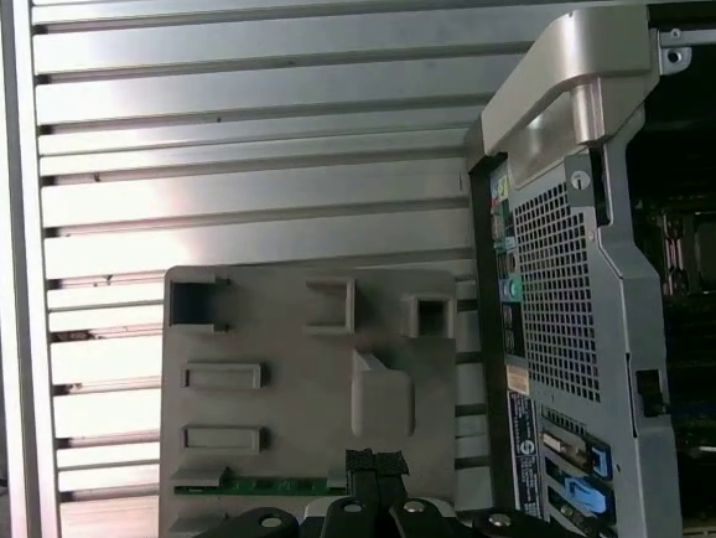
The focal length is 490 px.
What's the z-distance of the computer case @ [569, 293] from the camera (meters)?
It's roughly 0.257 m from the lens.
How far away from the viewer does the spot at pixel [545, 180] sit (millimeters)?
274 mm from the camera.
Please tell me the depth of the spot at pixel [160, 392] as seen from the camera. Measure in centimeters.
Roughly 35.4 cm from the viewpoint.
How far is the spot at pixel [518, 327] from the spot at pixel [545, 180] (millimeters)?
That's roughly 104 mm.
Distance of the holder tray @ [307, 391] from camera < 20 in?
yep
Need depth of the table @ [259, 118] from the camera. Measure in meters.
It's about 0.379 m away.
